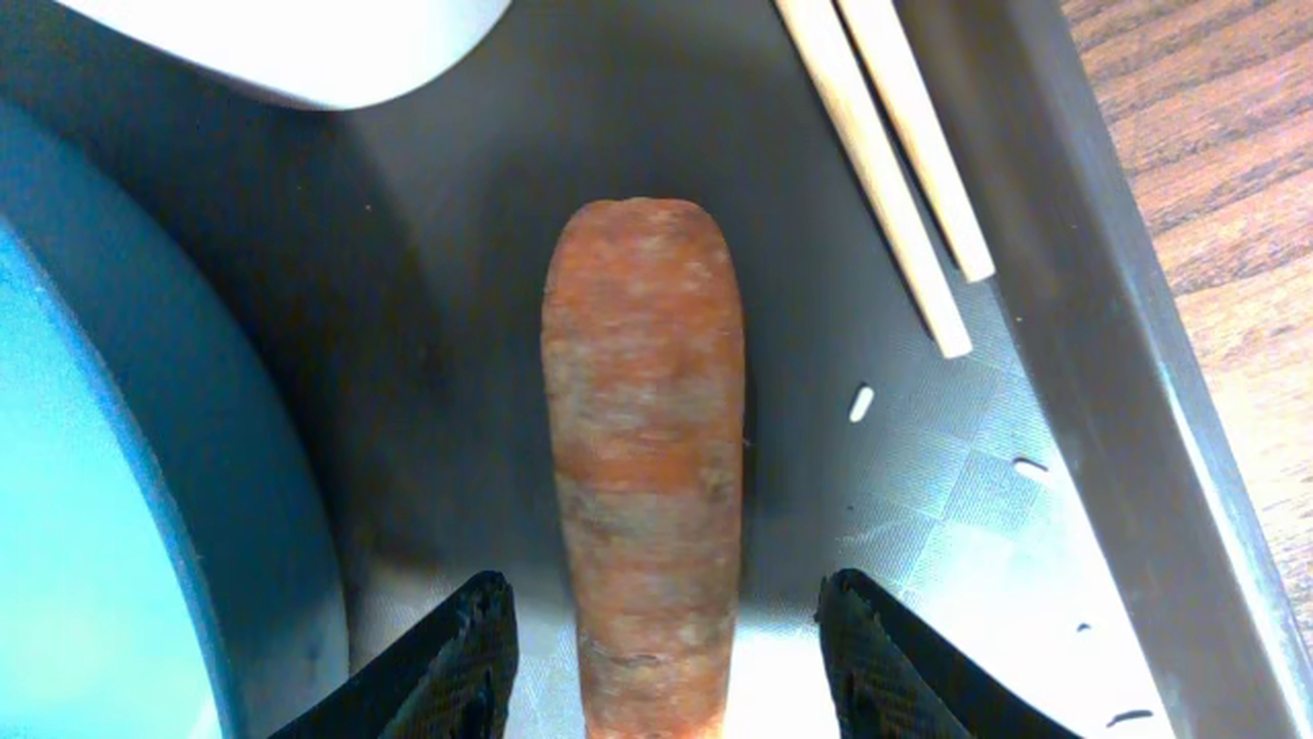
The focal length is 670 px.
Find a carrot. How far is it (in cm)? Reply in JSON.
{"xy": [641, 304], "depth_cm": 8.8}
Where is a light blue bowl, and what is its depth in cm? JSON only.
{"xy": [220, 577], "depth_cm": 7.1}
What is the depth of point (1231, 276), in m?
0.095
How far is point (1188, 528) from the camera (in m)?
0.094
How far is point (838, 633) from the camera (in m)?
0.088
